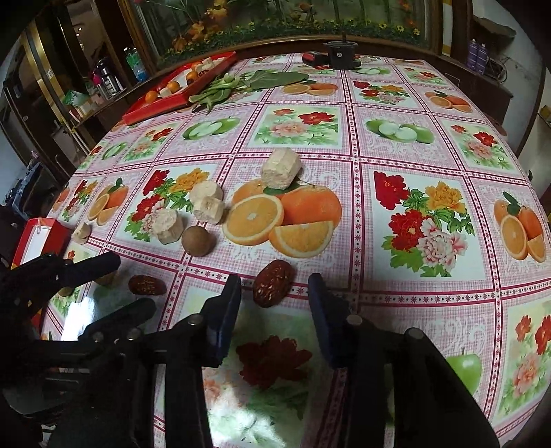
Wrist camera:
Compute the depth of the brown round fruit at 199,241 in camera coordinates. Measure in m. 0.136 m.
Compute the depth of the surface at 248,218 in camera coordinates. Measure in m. 0.160 m.
Compute the depth of the surface at 293,54 in camera coordinates. Measure in m. 0.406 m.
Compute the depth of the surface at 411,125 in camera coordinates. Measure in m. 0.192 m.
Compute the depth of the surface at 219,170 in camera coordinates. Measure in m. 0.197 m.
Compute the depth of the surface at 253,240 in camera coordinates. Measure in m. 0.149 m.
If I'm looking through this camera, how far away is the surface at 266,204, in m? 0.164 m.
The surface at 391,161: less than 0.1 m from camera? Write 1 for yes and 0 for no. 0
